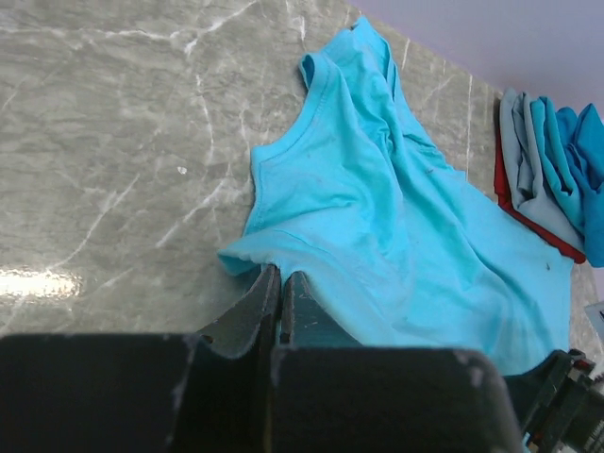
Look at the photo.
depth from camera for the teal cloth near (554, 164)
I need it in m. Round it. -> The range from the camera to the teal cloth near (554, 164) is 0.53 m.
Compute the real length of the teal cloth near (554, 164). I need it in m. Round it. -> The length of the teal cloth near (554, 164) is about 0.21 m.
